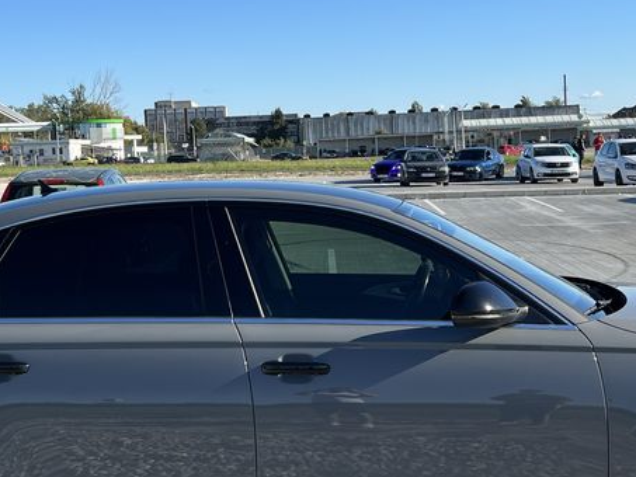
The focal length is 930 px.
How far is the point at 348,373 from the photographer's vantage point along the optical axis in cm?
313

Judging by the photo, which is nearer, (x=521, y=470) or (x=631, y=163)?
(x=521, y=470)

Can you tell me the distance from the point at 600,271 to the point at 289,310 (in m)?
9.62

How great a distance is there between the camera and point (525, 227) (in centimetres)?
1796

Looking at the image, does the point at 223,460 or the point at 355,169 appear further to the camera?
the point at 355,169

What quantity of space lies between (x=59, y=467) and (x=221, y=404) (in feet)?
1.96

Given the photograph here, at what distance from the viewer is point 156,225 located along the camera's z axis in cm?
345

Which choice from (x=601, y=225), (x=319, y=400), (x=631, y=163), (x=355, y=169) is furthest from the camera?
(x=355, y=169)

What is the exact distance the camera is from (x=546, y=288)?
3.36 metres

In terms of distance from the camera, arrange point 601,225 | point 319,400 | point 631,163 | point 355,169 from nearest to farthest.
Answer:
point 319,400, point 601,225, point 631,163, point 355,169

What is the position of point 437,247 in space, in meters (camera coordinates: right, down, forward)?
(0.43, 0.03, 3.37)

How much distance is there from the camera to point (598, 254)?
45.9 feet

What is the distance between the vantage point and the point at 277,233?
354cm

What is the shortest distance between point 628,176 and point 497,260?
28.2 m

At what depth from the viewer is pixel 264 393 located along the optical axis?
312cm

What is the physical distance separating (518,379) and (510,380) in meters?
0.03

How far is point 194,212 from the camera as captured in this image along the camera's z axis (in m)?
3.46

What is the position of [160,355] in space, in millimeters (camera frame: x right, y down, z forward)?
(-535, 398, 3174)

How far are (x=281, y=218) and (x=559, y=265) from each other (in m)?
9.83

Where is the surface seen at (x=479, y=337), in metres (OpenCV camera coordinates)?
(0.55, 0.34, 3.18)

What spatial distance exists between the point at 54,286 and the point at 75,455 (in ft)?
2.00

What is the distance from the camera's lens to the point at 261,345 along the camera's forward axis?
3.17 m
